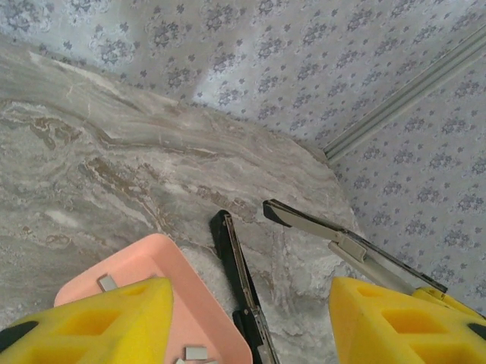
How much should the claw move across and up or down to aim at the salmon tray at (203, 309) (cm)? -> left 5.2 / down 20.5
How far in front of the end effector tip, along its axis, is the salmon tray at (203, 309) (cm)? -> 17.3
